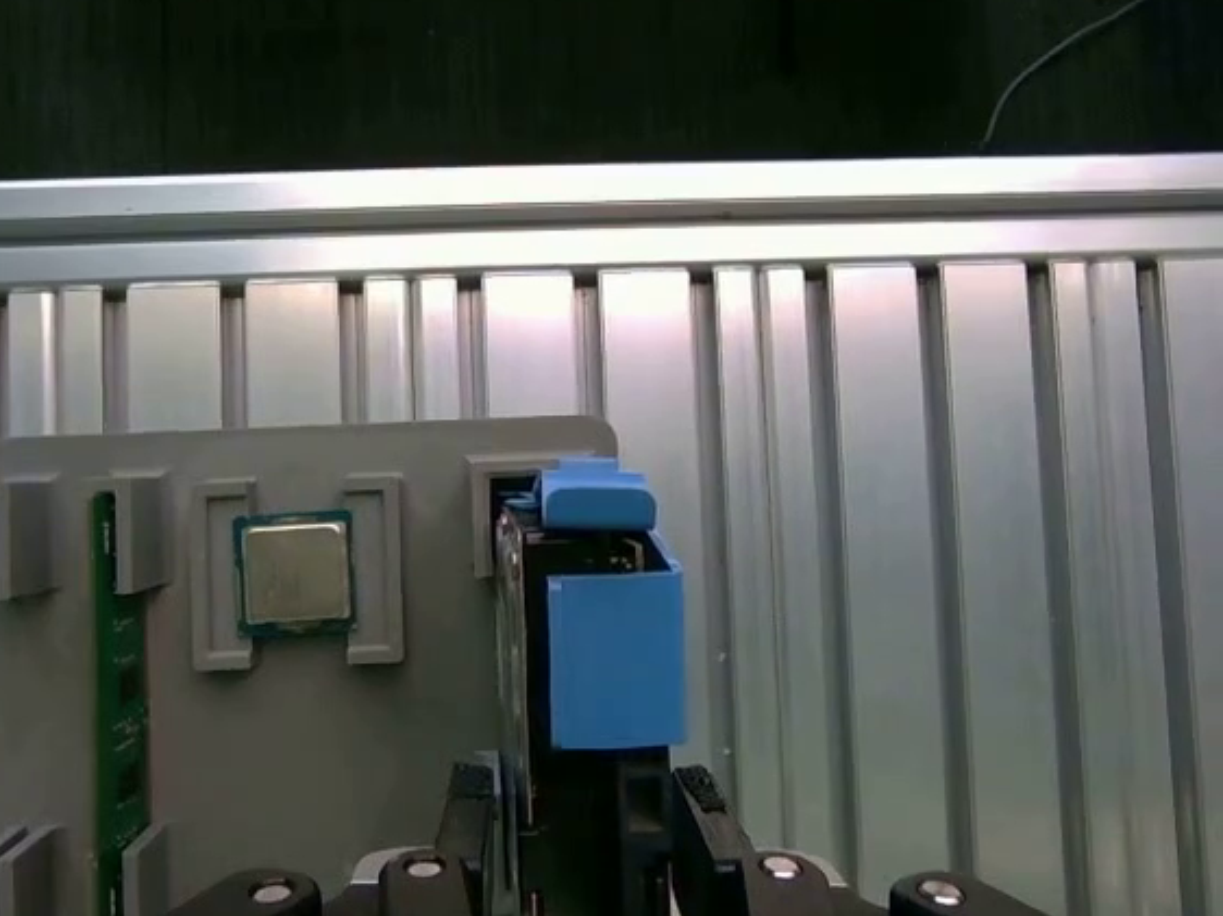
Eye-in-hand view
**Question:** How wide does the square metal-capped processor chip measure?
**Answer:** 3.4 centimeters

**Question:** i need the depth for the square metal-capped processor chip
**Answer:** 26.4 centimeters

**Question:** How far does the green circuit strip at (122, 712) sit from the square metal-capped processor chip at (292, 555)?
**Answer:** 6.8 centimeters

